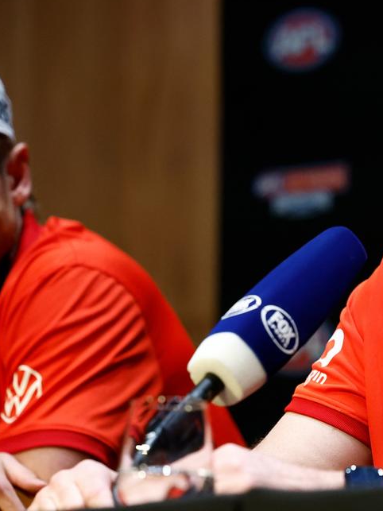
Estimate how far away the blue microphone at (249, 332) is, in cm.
293.9
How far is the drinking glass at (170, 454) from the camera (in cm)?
275.9
